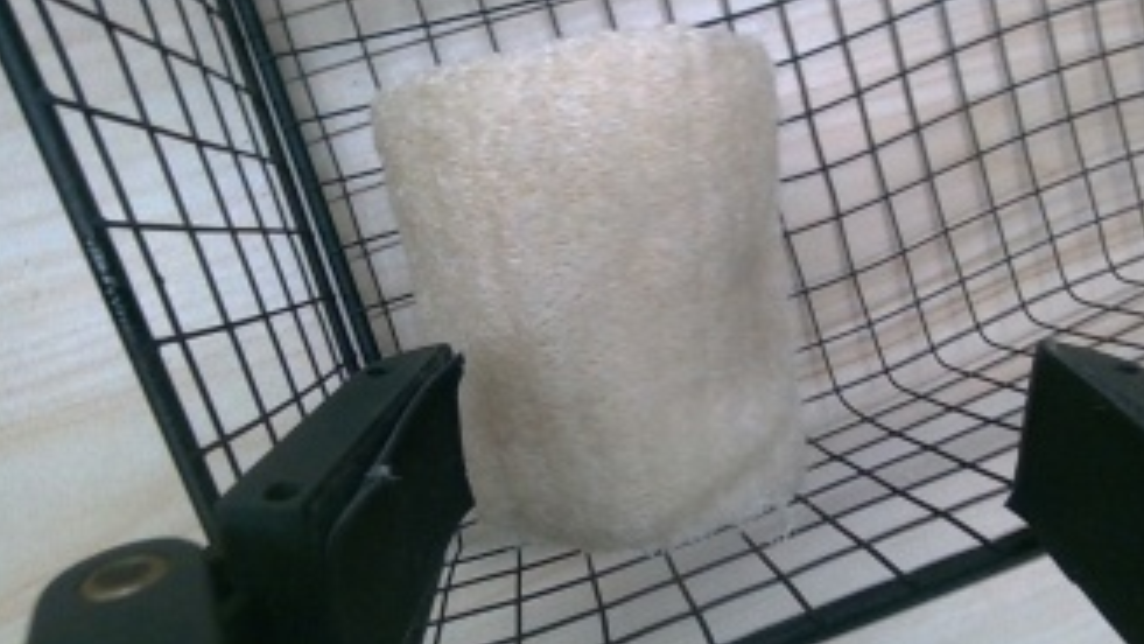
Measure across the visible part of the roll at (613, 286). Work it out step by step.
Real size ~ 7.3 cm
Edges: (559, 44), (673, 546)
Size in pixels = sqrt((673 - 559)**2 + (546 - 44)**2) = 515 px
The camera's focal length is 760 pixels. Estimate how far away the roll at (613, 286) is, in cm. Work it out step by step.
Depth = focal length * real size / size in pixels = 760 * 7.3 / 515 = 10.8 cm
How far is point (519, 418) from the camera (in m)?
0.099
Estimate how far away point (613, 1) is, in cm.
16.2
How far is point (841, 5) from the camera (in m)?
0.172
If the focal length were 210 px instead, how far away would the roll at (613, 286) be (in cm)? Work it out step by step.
Depth = focal length * real size / size in pixels = 210 * 7.3 / 515 = 3.0 cm
